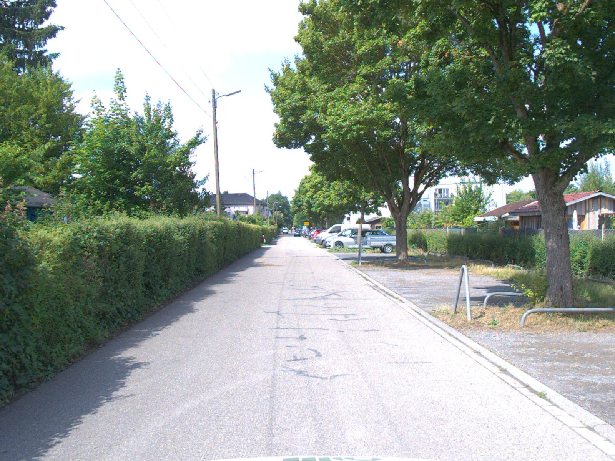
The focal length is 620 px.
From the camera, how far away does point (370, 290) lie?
1535 centimetres

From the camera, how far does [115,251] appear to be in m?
9.29

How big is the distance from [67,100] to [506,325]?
63.8 feet

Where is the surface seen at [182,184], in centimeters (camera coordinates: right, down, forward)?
(-442, -154, 2187)

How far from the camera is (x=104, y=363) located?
6887 mm

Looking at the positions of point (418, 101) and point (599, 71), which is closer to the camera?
point (599, 71)

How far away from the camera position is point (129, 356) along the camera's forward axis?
721 centimetres

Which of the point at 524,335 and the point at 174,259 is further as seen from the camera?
the point at 174,259

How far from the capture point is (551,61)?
7748 mm

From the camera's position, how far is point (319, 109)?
21.5 m

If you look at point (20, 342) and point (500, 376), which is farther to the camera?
point (500, 376)

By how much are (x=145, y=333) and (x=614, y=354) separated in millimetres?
6218

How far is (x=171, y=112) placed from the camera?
22.5 meters

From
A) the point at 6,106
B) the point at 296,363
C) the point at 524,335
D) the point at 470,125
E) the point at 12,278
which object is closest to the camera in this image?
the point at 12,278

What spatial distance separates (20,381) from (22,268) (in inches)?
39.8

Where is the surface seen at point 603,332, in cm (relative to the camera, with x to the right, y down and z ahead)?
(445, 146, 940)

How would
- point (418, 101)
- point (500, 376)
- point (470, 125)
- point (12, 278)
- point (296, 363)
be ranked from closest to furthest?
point (12, 278) < point (500, 376) < point (296, 363) < point (470, 125) < point (418, 101)

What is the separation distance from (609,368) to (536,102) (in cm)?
423

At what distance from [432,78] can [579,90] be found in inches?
175

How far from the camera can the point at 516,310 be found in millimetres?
11141

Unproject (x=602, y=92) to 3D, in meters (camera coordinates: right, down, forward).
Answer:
(4.55, -2.03, 9.63)

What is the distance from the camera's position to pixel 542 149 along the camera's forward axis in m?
10.6

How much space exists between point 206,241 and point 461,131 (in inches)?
376
